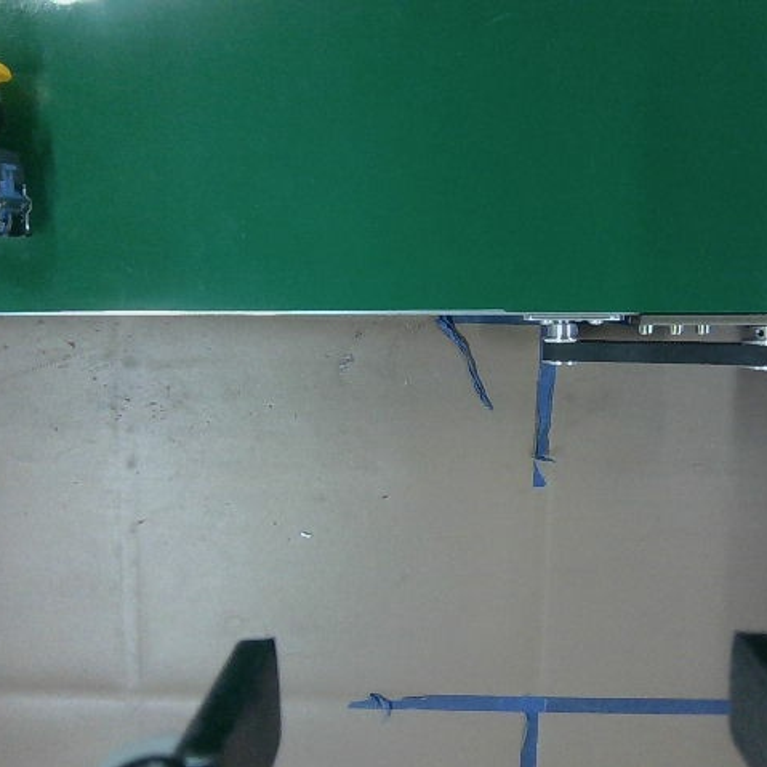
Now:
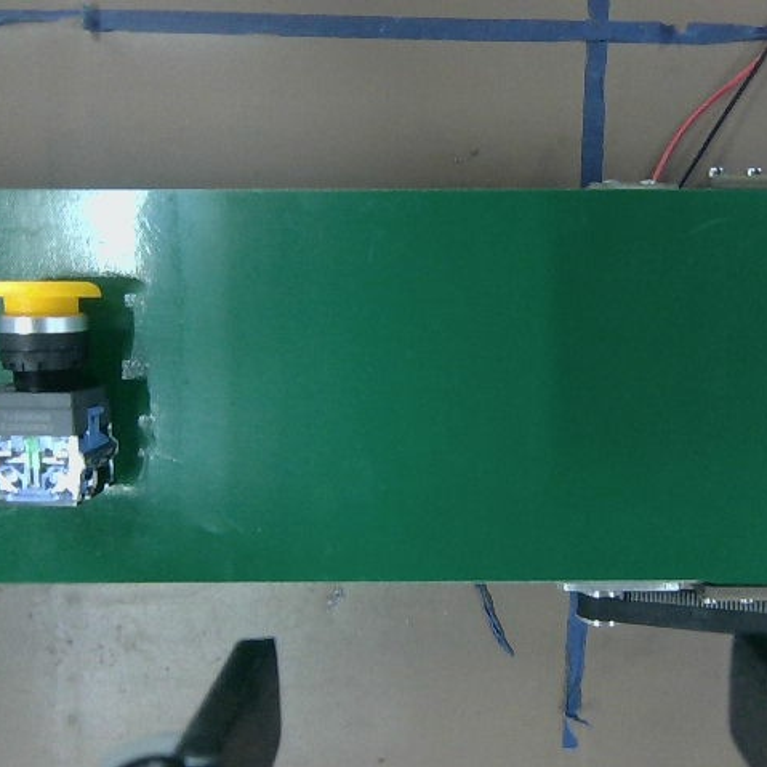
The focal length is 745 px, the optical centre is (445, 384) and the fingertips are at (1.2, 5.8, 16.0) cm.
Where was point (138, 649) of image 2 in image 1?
[184, 405]
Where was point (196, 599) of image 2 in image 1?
[231, 364]
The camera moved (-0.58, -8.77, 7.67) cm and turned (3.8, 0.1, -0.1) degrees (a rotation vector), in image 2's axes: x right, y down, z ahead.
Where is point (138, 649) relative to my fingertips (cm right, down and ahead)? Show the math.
In image 1: (184, 405)
Lens distortion: small
Without the rotation = (184, 405) rotated by (-3.8, -0.1, 0.1) degrees = (181, 454)
Parallax in y = 454 - 649 = -195 px
Pixels from centre = 454 - 384 = 70 px
Depth = (focal length · move down - pixels from centre · move ahead) / parallax = (745 · (-8.77) - 70 · 7.67) / (-195) = (-6533.65 - 536.9) / (-195) = -7070.55 / (-195) = 36.3 cm
Right of the camera = (x - centre x) · depth / focal length = (138 - 445) · 36.3 / 745 = -15.0 cm
Down from the camera = (y - centre y) · depth / focal length = (649 - 384) · 36.3 / 745 = 12.9 cm
From the fingertips = (right, down, depth) - fingertips = (-15.0, 12.9, 36.3) - (1.2, 5.8, 16.0) = (-16.2, 7.1, 20.3) cm
Would the fingertips close on that exact spot? no
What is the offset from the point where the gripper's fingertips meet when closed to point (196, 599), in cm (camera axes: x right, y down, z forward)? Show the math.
In image 1: (231, 364)
Lens distortion: small
Without the rotation = (231, 364) rotated by (-3.8, -0.1, 0.1) degrees = (229, 413)
Parallax in y = 413 - 599 = -186 px
Pixels from centre = 413 - 384 = 29 px
Depth = (focal length · move down - pixels from centre · move ahead) / parallax = (745 · (-8.77) - 29 · 7.67) / (-186) = (-6533.65 - 222.43) / (-186) = -6756.08 / (-186) = 36.3 cm
Right of the camera = (x - centre x) · depth / focal length = (196 - 445) · 36.3 / 745 = -12.1 cm
Down from the camera = (y - centre y) · depth / focal length = (599 - 384) · 36.3 / 745 = 10.5 cm
From the fingertips = (right, down, depth) - fingertips = (-12.1, 10.5, 36.3) - (1.2, 5.8, 16.0) = (-13.3, 4.7, 20.3) cm
Would the fingertips close on that exact spot? no
